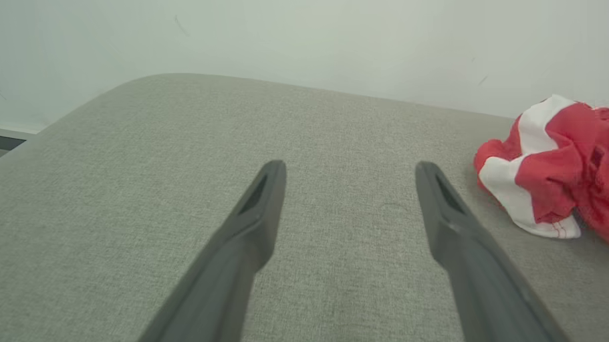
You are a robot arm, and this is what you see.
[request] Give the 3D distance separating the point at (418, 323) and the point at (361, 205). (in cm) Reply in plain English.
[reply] The estimated distance from the point at (361, 205) to the point at (418, 323) is 9.5 cm.
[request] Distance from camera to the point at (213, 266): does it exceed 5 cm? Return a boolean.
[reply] True
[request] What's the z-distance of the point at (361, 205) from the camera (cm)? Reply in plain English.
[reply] The point at (361, 205) lies at roughly 25.3 cm from the camera.
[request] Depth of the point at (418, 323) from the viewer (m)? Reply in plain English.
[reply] Relative to the camera, the point at (418, 323) sits at a depth of 0.185 m.
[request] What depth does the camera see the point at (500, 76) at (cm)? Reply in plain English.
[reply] In this image, the depth of the point at (500, 76) is roughly 56.2 cm.
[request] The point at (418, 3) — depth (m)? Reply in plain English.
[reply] The estimated depth of the point at (418, 3) from the camera is 0.522 m.
